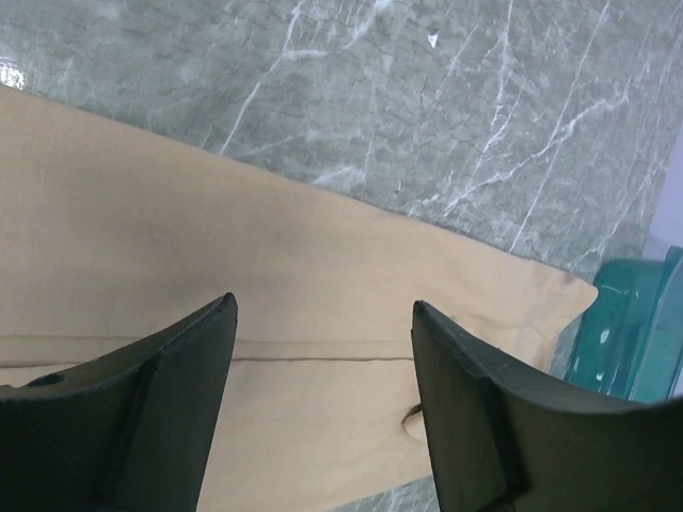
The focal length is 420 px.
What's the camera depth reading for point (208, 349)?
11.9 cm
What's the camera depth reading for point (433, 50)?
28.9 cm
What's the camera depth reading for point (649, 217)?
66.0 cm
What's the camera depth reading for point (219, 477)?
25.2 cm
